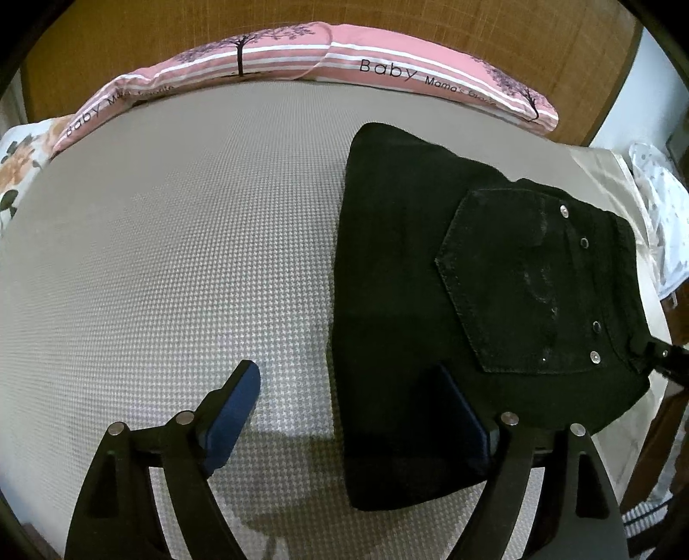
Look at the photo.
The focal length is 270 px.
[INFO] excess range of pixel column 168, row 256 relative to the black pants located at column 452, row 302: 0.020 m
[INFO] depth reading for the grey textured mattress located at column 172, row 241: 0.153 m
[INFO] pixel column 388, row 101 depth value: 0.311 m
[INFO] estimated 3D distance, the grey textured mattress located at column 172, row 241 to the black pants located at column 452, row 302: 0.180 m
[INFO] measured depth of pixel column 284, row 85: 0.305 m
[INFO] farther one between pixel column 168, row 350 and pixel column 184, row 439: pixel column 168, row 350
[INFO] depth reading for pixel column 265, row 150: 0.213 m
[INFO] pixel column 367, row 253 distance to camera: 0.139 m
